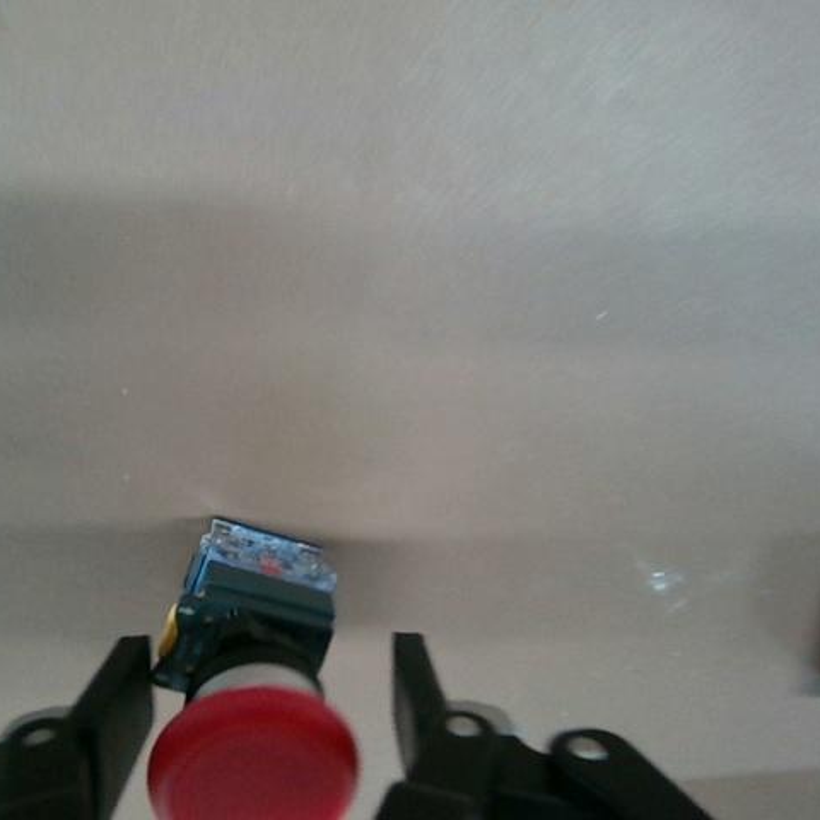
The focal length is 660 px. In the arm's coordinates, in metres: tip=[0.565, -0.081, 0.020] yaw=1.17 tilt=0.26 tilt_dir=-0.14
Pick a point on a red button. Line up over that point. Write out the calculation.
Red button: pixel (255, 675)
Spot straight below the gripper: (271, 596)
Gap right in the image ≈ -0.002 m
Gap up in the image ≈ 0.026 m (measured in the arm's xy plane; from this camera angle, the point appears below the landing spot)
Image right, in the arm's axes = (cos(yaw), sin(yaw)) = (cos(1.17), sin(1.17)) = (0.390, 0.921)
Image up, in the arm's axes = (-sin(yaw), cos(yaw)) = (-0.921, 0.390)
Move = gap right × image right + gap up × image up = -0.002 × (0.390, 0.921) + 0.026 × (-0.921, 0.390) = (-0.025, 0.008) m
New position = tip + move = (0.565, -0.081) + (-0.025, 0.008) = (0.540, -0.073) m
Length of the move = √((-0.025)² + 0.008²) = 0.026 m
Lined up to begin with (within 0.02 m)? 0.026 ≥ 0.02, so no
